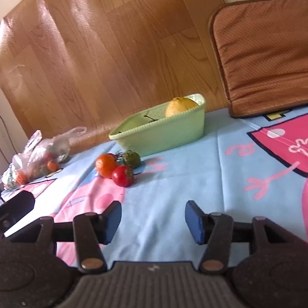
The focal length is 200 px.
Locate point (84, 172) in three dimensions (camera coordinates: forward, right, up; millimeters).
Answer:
(383, -137, -36)

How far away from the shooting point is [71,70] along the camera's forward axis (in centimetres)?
51.0

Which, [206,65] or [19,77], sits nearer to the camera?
[206,65]

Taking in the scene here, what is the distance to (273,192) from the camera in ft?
0.51

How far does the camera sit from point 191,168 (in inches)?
9.89

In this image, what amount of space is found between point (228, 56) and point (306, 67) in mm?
200

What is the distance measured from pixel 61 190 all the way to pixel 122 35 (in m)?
0.38

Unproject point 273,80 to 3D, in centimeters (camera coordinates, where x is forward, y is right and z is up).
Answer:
(39.1, 27.7, 17.1)

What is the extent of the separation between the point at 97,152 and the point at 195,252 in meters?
0.38

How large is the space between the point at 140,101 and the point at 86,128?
0.18 meters

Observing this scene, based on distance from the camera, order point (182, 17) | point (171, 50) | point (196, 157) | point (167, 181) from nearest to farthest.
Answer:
1. point (167, 181)
2. point (196, 157)
3. point (182, 17)
4. point (171, 50)

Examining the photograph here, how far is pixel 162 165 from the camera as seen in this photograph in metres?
0.29

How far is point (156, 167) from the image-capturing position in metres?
0.29

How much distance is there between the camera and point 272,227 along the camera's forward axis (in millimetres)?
74

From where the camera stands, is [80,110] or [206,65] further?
[80,110]

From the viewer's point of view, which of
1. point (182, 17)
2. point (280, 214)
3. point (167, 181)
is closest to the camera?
point (280, 214)

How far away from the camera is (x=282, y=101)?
30.5 centimetres

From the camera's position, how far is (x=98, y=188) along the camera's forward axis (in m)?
0.30

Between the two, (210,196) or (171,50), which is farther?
(171,50)

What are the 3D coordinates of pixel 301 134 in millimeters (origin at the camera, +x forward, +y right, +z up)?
(209, 188, 26)

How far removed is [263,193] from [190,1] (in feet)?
1.37

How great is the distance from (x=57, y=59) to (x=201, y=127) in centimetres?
46.3

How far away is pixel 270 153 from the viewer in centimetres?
20.7
